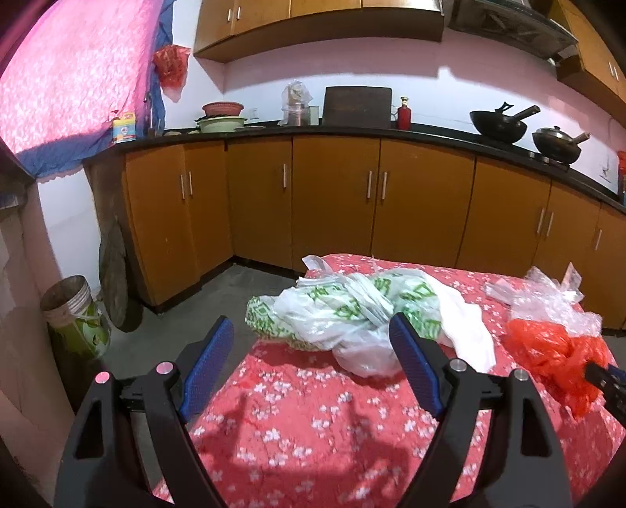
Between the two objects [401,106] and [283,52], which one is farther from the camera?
[283,52]

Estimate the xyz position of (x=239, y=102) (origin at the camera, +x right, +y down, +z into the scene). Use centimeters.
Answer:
(-57.3, -118.8, 155.7)

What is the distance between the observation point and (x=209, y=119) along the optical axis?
1.31 m

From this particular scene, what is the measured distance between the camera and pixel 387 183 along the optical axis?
883 millimetres

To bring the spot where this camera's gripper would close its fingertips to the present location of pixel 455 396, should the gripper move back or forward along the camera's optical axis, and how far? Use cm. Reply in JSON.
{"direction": "back", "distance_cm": 7.4}

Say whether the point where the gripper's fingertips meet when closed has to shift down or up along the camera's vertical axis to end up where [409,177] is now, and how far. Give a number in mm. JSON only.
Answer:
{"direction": "up", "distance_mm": 326}

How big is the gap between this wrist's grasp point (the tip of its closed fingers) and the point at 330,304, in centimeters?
6.1

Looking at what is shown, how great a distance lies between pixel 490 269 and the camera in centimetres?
82.5

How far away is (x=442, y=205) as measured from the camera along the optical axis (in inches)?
32.46

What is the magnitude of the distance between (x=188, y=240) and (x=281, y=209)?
0.47 metres

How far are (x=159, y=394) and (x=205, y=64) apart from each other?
2.08m

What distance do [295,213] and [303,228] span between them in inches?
3.06

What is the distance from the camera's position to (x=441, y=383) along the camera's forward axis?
6.5 centimetres

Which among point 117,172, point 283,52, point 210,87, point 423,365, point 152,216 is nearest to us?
point 423,365

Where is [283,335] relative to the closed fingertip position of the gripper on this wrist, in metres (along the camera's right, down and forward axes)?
(-0.022, 0.028, 0.048)

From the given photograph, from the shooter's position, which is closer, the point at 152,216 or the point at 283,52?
the point at 152,216

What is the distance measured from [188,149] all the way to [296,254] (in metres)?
0.72

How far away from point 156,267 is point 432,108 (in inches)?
66.10

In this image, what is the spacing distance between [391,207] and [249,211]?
2.302 ft

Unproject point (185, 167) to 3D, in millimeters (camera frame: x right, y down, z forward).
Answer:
(-561, -382, 910)

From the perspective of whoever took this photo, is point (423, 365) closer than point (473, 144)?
Yes

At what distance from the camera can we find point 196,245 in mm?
1094

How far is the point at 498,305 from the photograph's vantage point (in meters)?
0.28

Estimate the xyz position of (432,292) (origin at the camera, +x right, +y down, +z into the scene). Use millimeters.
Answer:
(92, 30, 167)

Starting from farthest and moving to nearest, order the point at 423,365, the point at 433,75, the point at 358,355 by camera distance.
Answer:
the point at 433,75
the point at 358,355
the point at 423,365

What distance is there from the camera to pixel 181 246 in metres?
1.00

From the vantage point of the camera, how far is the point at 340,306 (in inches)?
7.43
